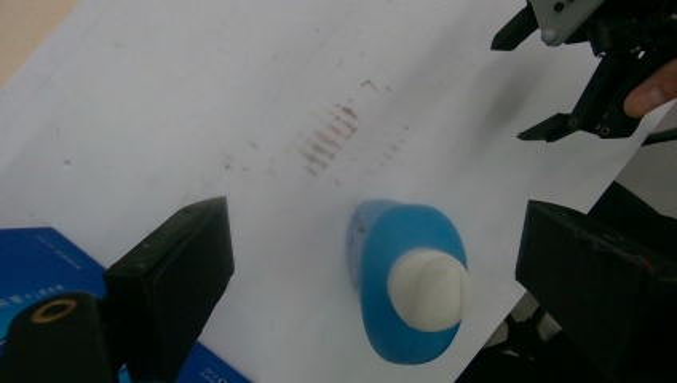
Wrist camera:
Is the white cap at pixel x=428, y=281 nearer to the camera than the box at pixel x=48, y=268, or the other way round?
the white cap
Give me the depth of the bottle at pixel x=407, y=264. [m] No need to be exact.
0.14 metres
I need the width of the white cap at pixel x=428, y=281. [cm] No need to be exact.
3 centimetres
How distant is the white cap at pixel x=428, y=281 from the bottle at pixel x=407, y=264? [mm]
11 millimetres
